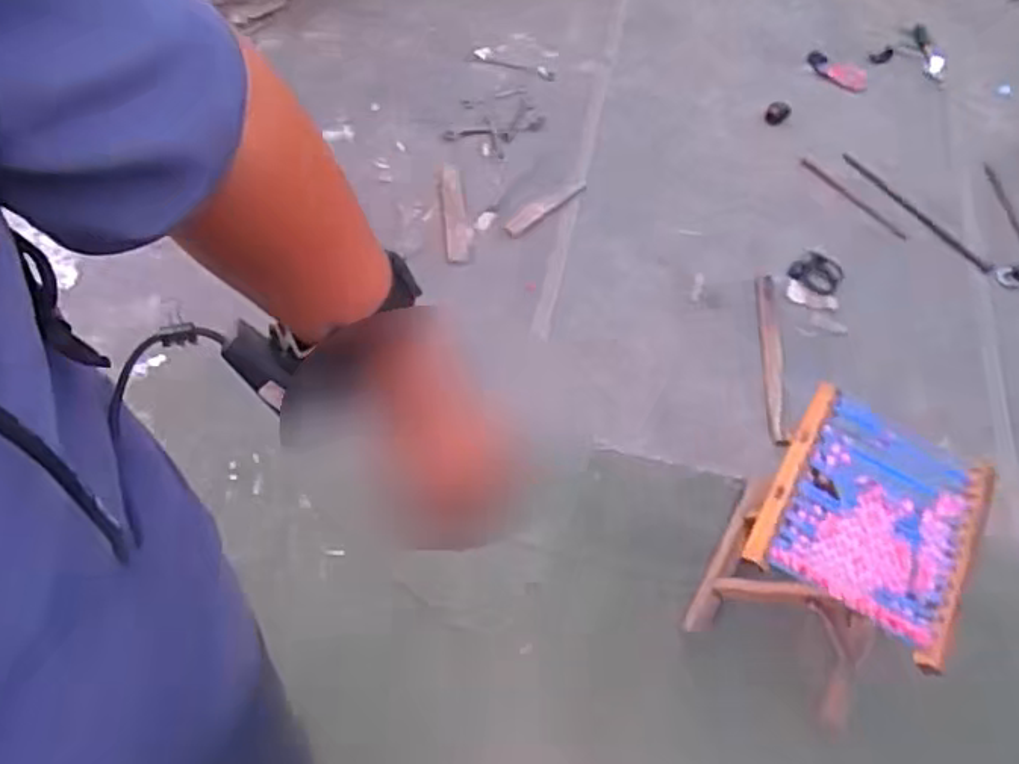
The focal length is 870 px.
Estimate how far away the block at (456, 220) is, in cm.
179.5
